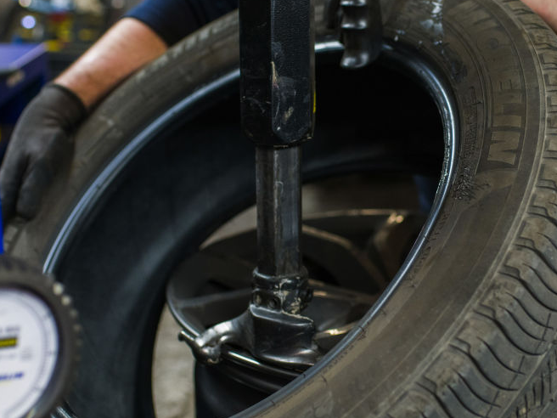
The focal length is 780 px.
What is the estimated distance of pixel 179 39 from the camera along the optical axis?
1.56 metres

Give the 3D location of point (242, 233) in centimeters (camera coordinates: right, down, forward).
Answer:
(-6, 4, 139)

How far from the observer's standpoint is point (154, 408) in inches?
51.9

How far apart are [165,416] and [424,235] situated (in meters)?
1.45

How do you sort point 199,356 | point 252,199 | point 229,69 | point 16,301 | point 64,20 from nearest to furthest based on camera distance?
point 16,301, point 199,356, point 229,69, point 252,199, point 64,20

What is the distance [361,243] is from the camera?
1.52 meters

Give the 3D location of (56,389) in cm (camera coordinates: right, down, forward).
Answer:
(-14, 12, 51)

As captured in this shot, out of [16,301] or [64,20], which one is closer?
[16,301]

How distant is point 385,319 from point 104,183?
1.92 ft

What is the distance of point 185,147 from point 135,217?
5.5 inches

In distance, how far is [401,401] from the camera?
644 mm

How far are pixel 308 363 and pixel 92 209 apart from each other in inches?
18.2

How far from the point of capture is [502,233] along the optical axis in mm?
706

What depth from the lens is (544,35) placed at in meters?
0.85

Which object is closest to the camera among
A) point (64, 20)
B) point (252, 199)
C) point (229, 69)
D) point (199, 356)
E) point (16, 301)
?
point (16, 301)

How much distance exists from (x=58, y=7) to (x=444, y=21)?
11.1ft

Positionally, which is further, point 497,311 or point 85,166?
point 85,166

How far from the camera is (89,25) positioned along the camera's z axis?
392cm

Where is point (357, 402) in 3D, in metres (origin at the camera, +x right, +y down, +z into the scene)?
(0.07, 0.16, 0.66)

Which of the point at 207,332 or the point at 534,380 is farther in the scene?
the point at 207,332

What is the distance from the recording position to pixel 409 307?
70 centimetres

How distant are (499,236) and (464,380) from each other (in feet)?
0.45

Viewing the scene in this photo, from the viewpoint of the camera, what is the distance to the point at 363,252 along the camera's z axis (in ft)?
4.65
